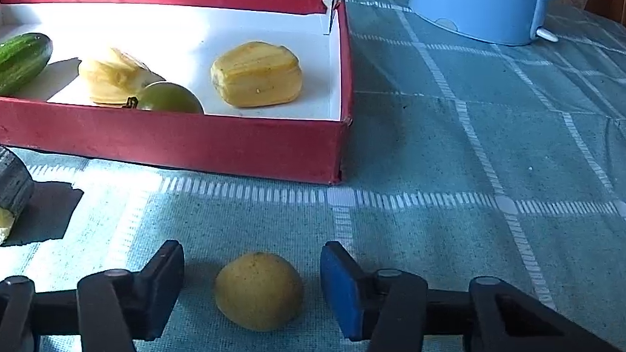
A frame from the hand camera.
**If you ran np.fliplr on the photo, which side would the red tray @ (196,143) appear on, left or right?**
Right

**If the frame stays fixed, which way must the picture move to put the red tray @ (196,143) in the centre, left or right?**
Right

